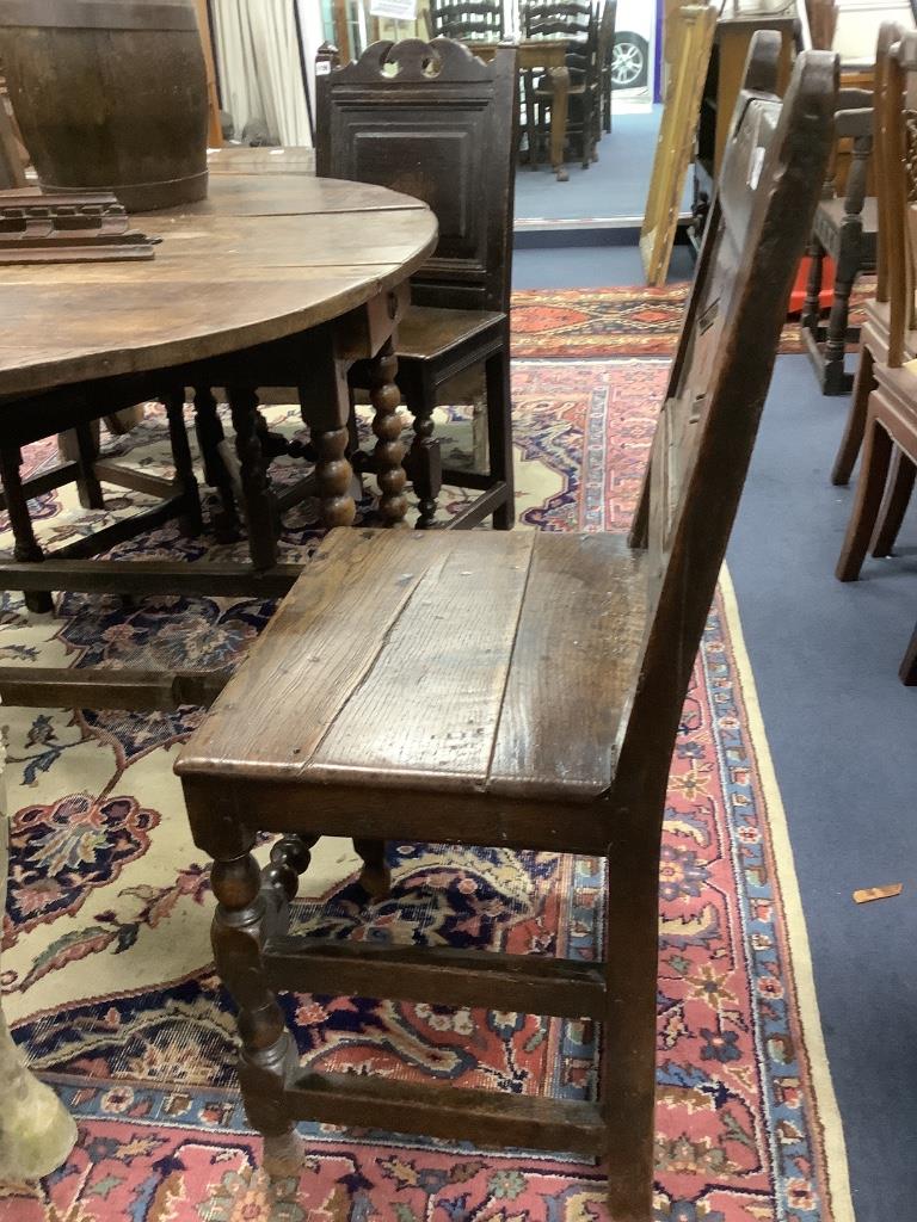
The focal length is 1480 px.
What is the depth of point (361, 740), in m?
1.420
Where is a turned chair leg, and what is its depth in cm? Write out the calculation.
Position in the image: (256, 995)
Edges: (239, 831), (277, 1173)
Apparent size = sqrt((277 - 239)^2 + (1173 - 831)^2) = 344 px
Physical size: about 35.3 cm
Depth = focal length * physical size / apparent size = 1480 * 35.3 / 344 = 151.9 cm
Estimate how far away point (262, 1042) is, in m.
1.519
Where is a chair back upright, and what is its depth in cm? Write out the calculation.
Position in the image: (721, 386)
Edges: (629, 807), (801, 55)
Apparent size = sqrt((801 - 629)^2 + (807 - 55)^2) = 771 px
Physical size: about 66.6 cm
Depth = focal length * physical size / apparent size = 1480 * 66.6 / 771 = 127.8 cm
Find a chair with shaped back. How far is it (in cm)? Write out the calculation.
Position in the image: (471, 199)
Edges: (416, 42), (481, 518)
Apparent size = sqrt((481 - 416)^2 + (518 - 42)^2) = 480 px
Physical size: about 83.6 cm
Depth = focal length * physical size / apparent size = 1480 * 83.6 / 480 = 257.8 cm
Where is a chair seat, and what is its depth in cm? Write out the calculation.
Position in the image: (441, 667)
Edges: (205, 718), (642, 627)
Apparent size = sqrt((642 - 205)^2 + (718 - 627)^2) = 446 px
Physical size: about 45.5 cm
Depth = focal length * physical size / apparent size = 1480 * 45.5 / 446 = 151.0 cm
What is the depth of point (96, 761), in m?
2.223
